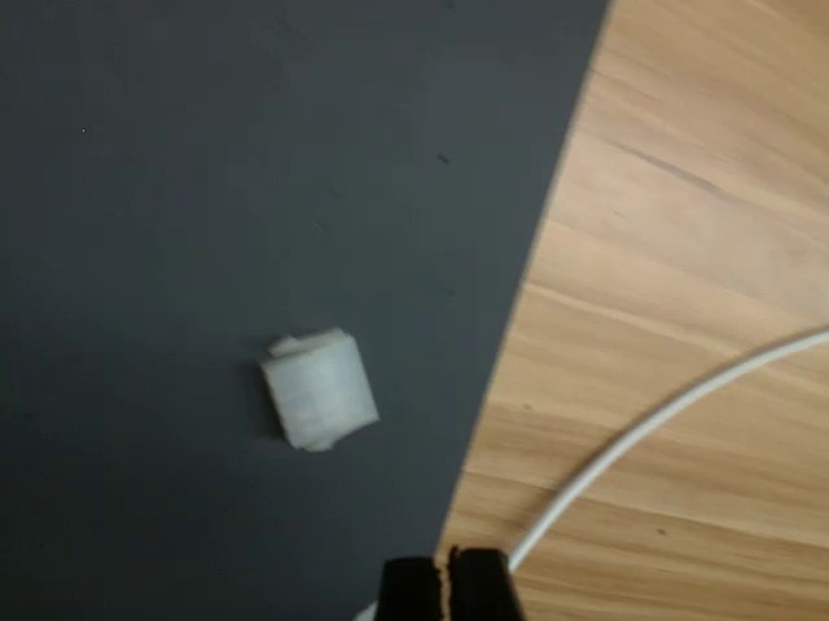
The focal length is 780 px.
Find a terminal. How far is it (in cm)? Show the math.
Pixel: (319, 388)
Edge pixels: (302, 335), (337, 442)
Apparent span = sqrt((337 - 302)**2 + (442 - 335)**2) = 113 px
Actual span ~ 3.2 cm
Depth = focal length * actual span / apparent span = 780 * 3.2 / 113 = 22.1 cm
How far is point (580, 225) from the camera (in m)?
0.252
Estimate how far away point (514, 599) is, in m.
0.098
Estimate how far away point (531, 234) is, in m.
0.245
